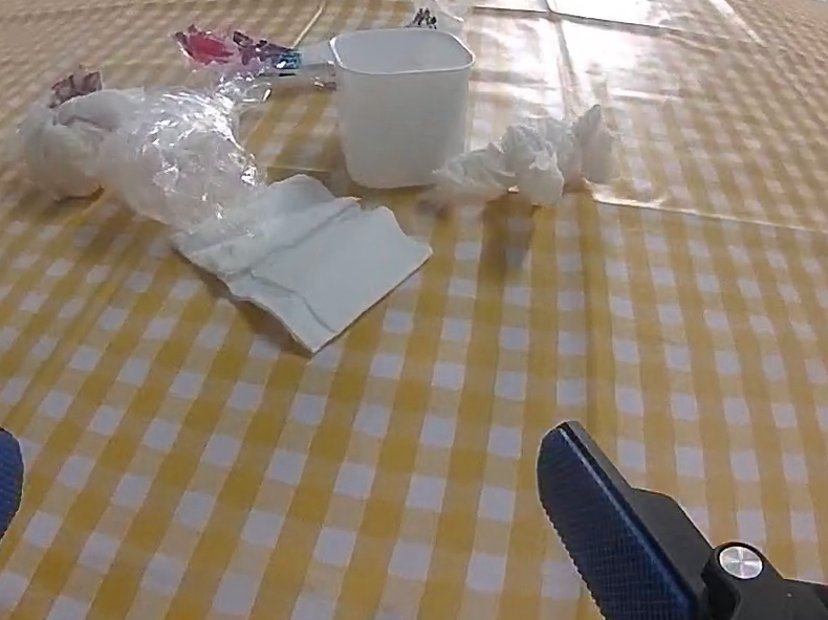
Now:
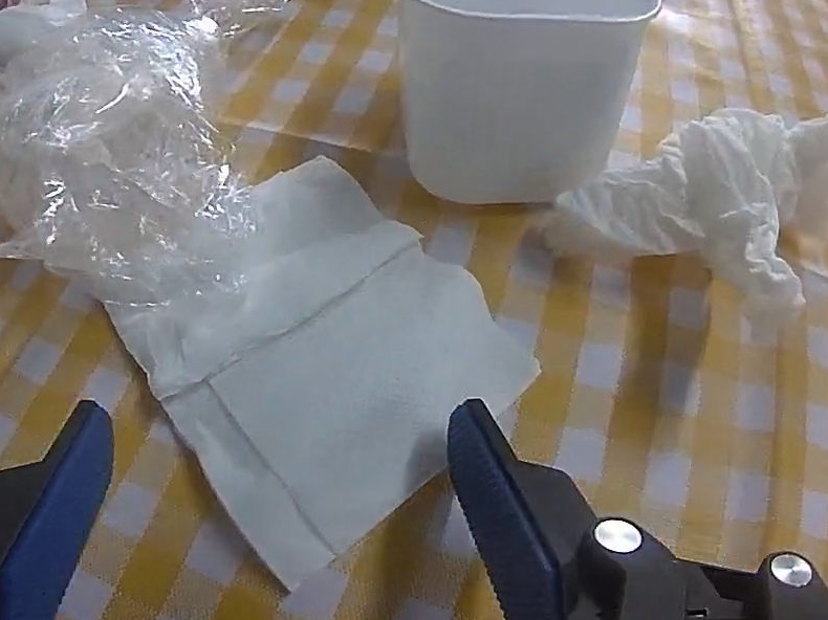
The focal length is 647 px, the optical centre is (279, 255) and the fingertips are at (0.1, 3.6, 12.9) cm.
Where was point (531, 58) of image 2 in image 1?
[406, 94]
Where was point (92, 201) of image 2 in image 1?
[177, 182]
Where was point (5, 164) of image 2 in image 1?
[129, 166]
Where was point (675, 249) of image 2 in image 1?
[503, 189]
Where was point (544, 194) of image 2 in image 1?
[427, 177]
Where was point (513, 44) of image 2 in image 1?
[396, 87]
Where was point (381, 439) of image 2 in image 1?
[349, 282]
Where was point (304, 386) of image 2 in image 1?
[305, 264]
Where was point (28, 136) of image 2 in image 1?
[141, 150]
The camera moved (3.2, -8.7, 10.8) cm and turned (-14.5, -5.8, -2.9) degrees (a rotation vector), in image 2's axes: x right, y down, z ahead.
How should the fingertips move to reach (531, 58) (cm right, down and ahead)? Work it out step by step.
In image 1: (406, 94)
Lens distortion: significant, but it mostly cancels in the depth
Corrected for the turn = (406, 94) rotated by (14.5, 5.8, 2.9) degrees = (507, -94)
Parallax in y = -94 - 58 = -152 px
Pixels from centre = -94 - 255 = -349 px
Depth = (focal length * move down - pixels from centre * move ahead) / parallax = (647 * (-8.7) - (-349) * 10.8) / (-152) = (-5628.9 - (-3769.2)) / (-152) = -1859.7 / (-152) = 12.2 cm
Right of the camera ~ 5.2 cm
Down from the camera ~ -4.1 cm
Offset = (right, down, depth) - fingertips = (5.2, -4.1, 12.2) - (0.1, 3.6, 12.9) = (5.1, -7.7, -0.7) cm
Between the fingers? no
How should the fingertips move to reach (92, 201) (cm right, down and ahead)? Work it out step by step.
In image 1: (177, 182)
Lens distortion: small
Corrected for the turn = (177, 182) rotated by (14.5, 5.8, 2.9) degrees = (248, 5)
Parallax in y = 5 - 201 = -196 px
Pixels from centre = 5 - 255 = -250 px
Depth = (focal length * move down - pixels from centre * move ahead) / parallax = (647 * (-8.7) - (-250) * 10.8) / (-196) = (-5628.9 - (-2700)) / (-196) = -2928.9 / (-196) = 14.9 cm
Right of the camera = (x - centre x) * depth / focal length = (92 - 279) * 14.9 / 647 = -4.3 cm
Down from the camera = (y - centre y) * depth / focal length = (201 - 255) * 14.9 / 647 = -1.2 cm
Offset = (right, down, depth) - fingertips = (-4.3, -1.2, 14.9) - (0.1, 3.6, 12.9) = (-4.4, -4.8, 2.0) cm
Between the fingers? no
